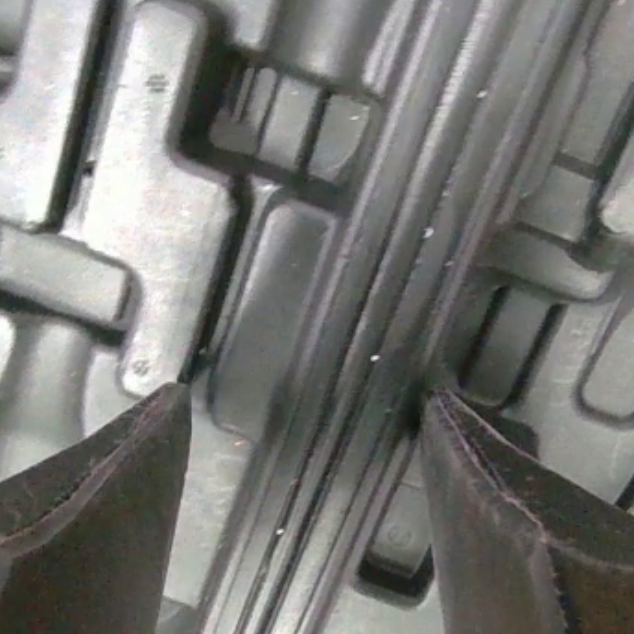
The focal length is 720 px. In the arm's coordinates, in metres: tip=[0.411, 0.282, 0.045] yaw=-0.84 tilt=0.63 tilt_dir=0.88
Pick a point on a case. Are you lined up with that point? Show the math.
Case: at (358, 242)
Going straight down, the gripper lands at: (303, 404)
Offset right in the picture ≈ 0.012 m
Offset up in the picture ≈ 0.034 m
Picture right, in the arm's axes = (cos(yaw), sin(yaw)) = (cos(-0.84), sin(-0.84)) = (0.667, -0.745)
Picture up, in the arm's axes = (-sin(yaw), cos(yaw)) = (0.745, 0.667)
Move = offset right · picture right + offset up · picture up = 0.012 · (0.667, -0.745) + 0.034 · (0.745, 0.667) = (0.033, 0.014) m
Goal = tip + move = (0.411, 0.282) + (0.033, 0.014) = (0.444, 0.296) m
Distance to move = √(0.033² + 0.014²) = 0.036 m
Lined up (within 0.02 m)? 0.036 ≥ 0.02, so no
